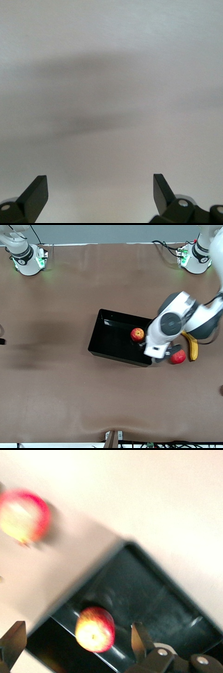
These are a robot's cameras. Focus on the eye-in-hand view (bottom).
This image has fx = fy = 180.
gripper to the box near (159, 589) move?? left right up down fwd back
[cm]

13.6 right / 0.1 up / 16.6 forward

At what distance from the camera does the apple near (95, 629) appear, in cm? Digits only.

29.2

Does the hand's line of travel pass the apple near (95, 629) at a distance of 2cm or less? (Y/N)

N

